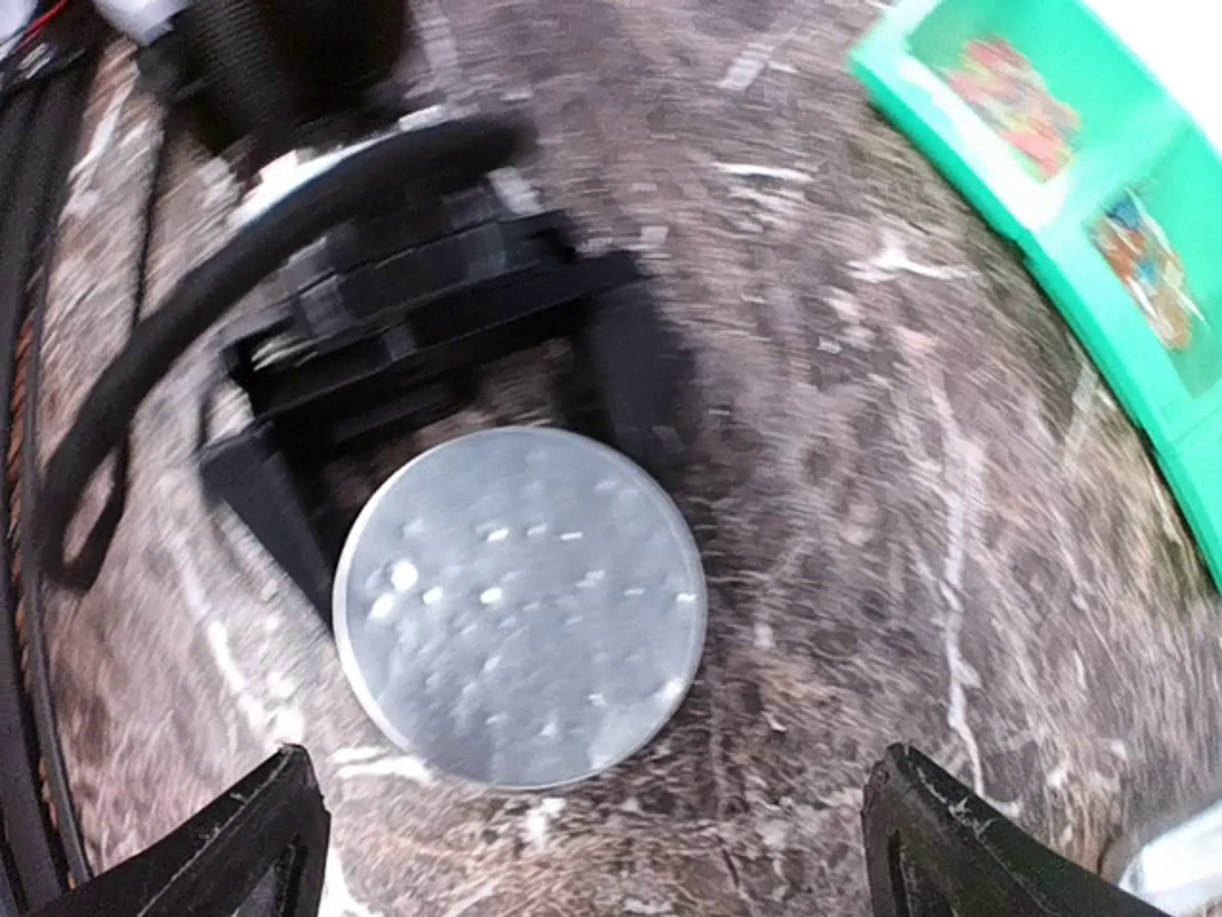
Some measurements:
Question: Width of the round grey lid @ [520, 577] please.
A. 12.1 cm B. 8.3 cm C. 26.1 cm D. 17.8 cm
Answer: B.

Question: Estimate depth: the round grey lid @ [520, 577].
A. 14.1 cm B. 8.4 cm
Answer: A.

